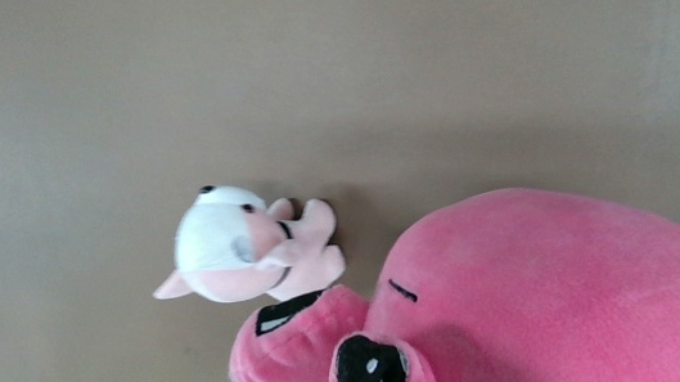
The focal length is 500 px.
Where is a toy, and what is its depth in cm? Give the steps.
Location: (243, 250)
Opposite edges: (248, 299), (254, 194)
Size in the image = sqrt((254 - 248)^2 + (299 - 194)^2) = 105 px
Physical size ≈ 10.2 cm
Distance from the camera = focal length * physical size / size in the image = 500 * 10.2 / 105 = 48.6 cm
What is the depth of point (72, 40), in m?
0.693
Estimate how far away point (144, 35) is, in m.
0.630
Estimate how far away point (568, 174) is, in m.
0.447
